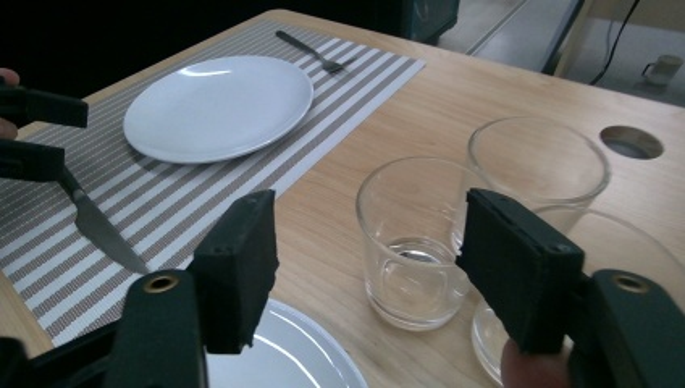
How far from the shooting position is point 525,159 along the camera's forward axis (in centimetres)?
22.7

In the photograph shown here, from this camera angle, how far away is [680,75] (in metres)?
1.541

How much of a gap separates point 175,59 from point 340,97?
26.7 cm

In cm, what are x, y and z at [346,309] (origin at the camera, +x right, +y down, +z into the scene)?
(0.4, 7.6, 23.0)

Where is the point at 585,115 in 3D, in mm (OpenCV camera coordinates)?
(248, -79, 354)

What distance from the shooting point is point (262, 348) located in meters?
0.204

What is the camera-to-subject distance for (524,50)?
1.812m

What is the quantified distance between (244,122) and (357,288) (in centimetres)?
22.6

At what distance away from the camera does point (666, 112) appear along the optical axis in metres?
0.349

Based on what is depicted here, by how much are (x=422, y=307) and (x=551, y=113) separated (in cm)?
28.0

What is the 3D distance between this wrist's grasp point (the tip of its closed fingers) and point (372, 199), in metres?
0.083

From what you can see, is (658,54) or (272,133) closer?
(272,133)

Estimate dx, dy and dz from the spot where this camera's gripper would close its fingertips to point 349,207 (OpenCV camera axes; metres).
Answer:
(-0.002, 0.005, 0.177)

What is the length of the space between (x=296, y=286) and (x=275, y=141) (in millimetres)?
165

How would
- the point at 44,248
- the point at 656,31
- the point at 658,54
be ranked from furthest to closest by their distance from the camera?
1. the point at 656,31
2. the point at 658,54
3. the point at 44,248

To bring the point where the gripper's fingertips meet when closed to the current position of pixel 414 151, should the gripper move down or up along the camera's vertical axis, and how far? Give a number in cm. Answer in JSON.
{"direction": "up", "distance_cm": 4.7}

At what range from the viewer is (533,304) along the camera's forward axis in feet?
0.235

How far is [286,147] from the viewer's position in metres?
0.346

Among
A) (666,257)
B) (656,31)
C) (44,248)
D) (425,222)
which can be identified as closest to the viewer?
(666,257)

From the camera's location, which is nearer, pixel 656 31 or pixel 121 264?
pixel 121 264

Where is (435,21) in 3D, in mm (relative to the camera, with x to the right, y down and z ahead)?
(469, -855, 1738)

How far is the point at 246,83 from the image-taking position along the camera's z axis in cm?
42.5

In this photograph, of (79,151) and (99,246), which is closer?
(99,246)

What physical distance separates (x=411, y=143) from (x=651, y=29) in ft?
7.647

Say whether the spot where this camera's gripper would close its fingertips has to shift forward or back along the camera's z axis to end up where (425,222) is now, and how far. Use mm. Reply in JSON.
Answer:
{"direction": "forward", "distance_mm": 119}

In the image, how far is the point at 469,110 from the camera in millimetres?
370

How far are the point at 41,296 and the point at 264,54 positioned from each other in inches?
14.70
